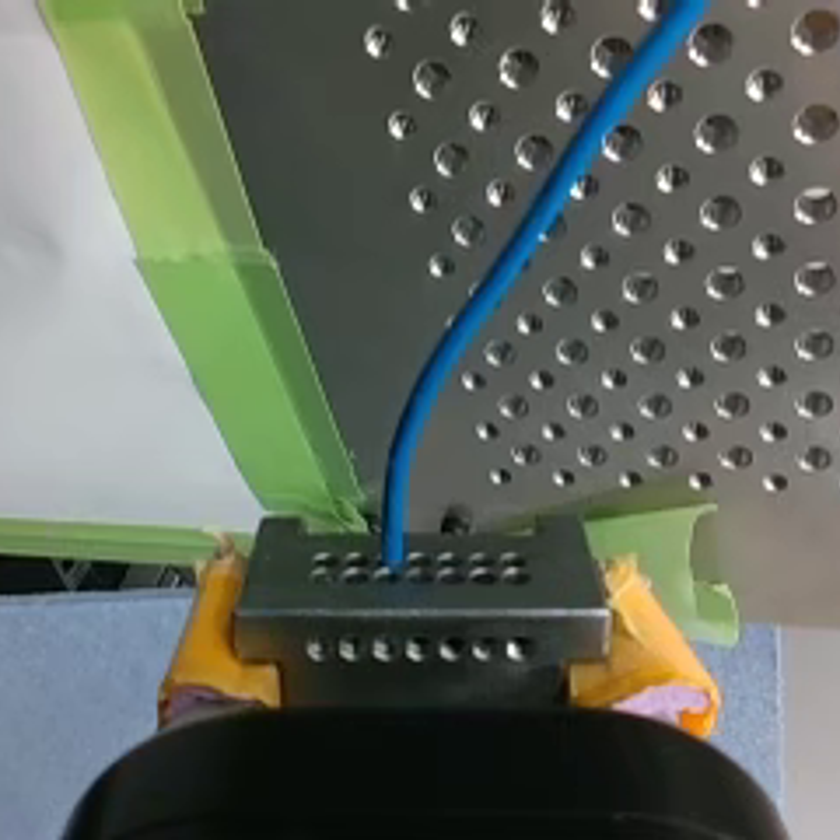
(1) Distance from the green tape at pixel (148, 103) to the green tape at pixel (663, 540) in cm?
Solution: roughly 19.6 centimetres
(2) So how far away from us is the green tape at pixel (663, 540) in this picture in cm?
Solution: roughly 32.9 centimetres
